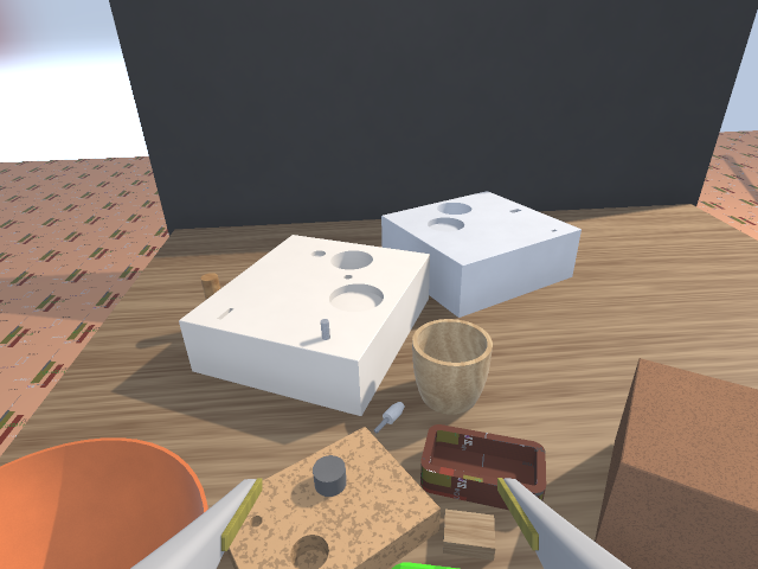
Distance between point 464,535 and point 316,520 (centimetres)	9.6 centimetres
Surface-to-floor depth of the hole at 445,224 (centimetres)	0.8 centimetres
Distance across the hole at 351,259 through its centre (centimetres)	4.9 centimetres
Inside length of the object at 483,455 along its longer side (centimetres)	7.6 centimetres
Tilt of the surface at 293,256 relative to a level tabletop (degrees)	0°
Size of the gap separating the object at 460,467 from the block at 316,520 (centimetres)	1.2 centimetres
